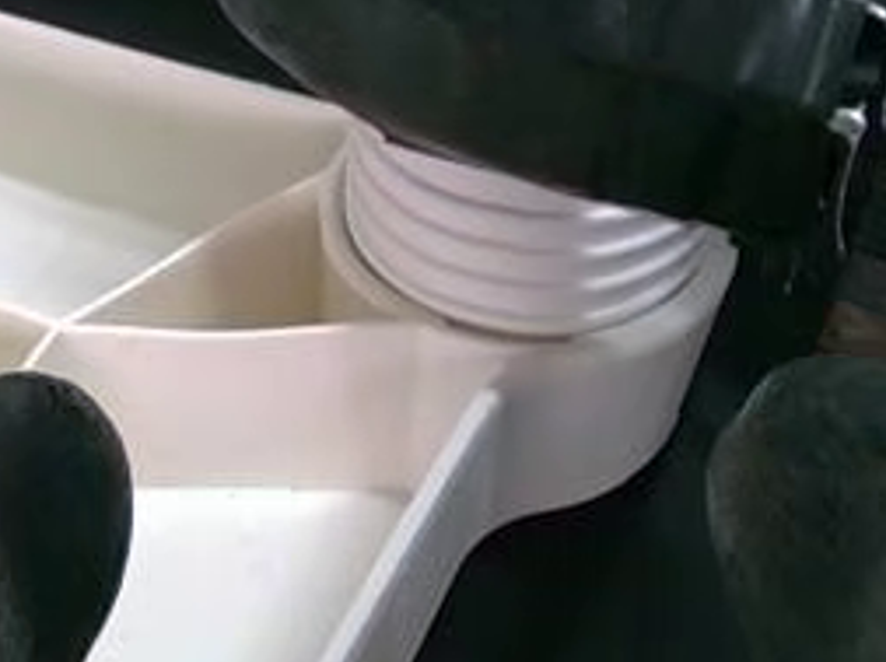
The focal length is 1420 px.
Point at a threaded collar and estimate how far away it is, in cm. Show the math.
Pixel: (520, 243)
Edge pixels: (346, 208), (666, 299)
Apparent size = √((666 − 346)² + (299 − 208)²) = 333 px
Actual size ≈ 3.8 cm
Distance = focal length × actual size / apparent size = 1420 × 3.8 / 333 = 16.2 cm
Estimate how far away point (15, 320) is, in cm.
17.0
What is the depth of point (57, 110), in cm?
20.8
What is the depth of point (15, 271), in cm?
20.5
